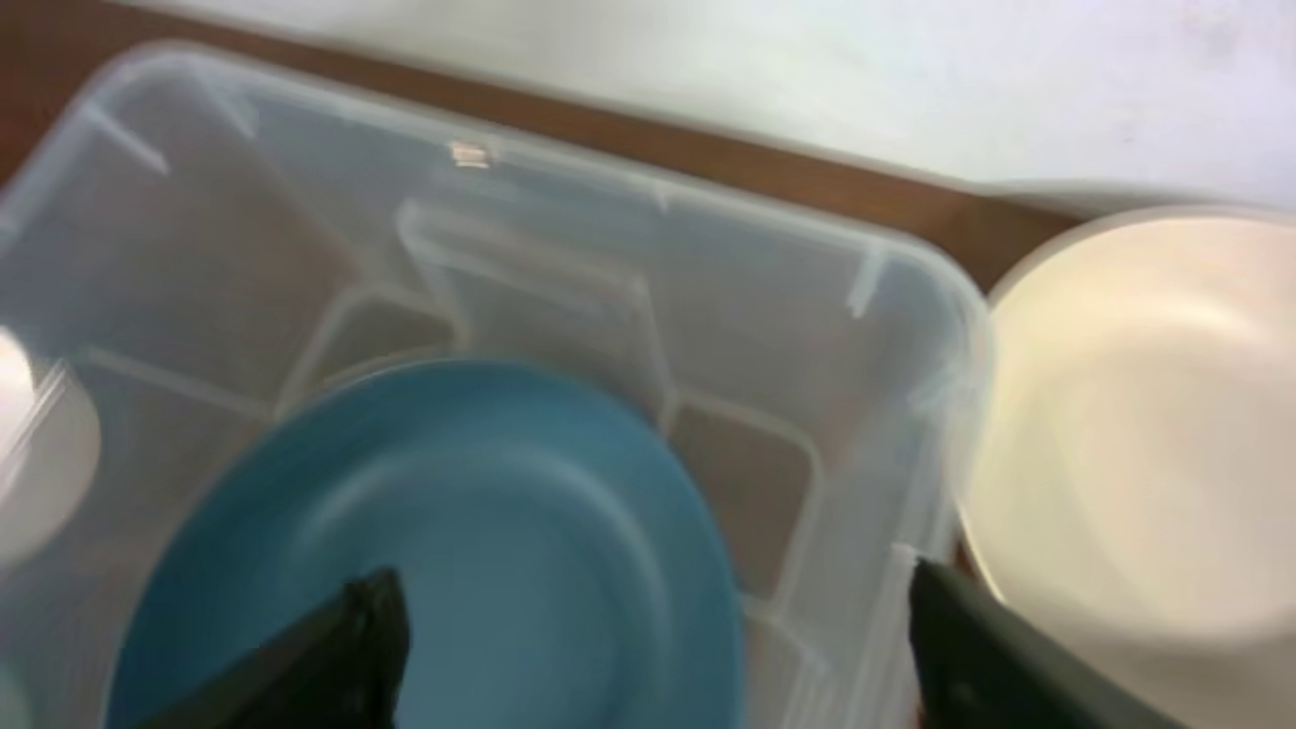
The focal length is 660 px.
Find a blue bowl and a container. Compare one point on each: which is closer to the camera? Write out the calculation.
Blue bowl: at (470, 474), depth ≈ 25.9 cm
Container: at (772, 335), depth ≈ 21.3 cm
Compare the depths: 21.3 < 25.9
Answer: container
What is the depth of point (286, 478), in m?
0.246
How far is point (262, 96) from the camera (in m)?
0.200
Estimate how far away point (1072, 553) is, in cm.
25.5
